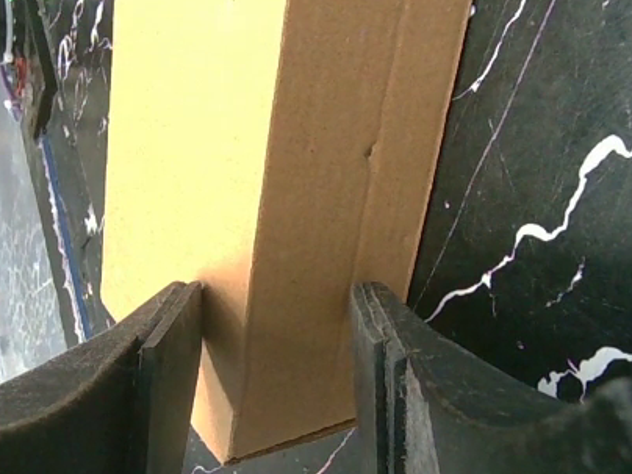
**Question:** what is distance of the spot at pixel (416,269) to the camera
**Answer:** Depth: 16.0 centimetres.

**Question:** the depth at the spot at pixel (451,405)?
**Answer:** Depth: 6.9 centimetres.

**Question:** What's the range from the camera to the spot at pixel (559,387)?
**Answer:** Looks like 12.9 centimetres.

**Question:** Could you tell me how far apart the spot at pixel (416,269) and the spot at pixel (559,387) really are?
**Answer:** Looks like 4.6 centimetres.

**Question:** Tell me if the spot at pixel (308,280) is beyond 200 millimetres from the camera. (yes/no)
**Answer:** No.

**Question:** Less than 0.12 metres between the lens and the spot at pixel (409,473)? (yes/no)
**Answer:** Yes.

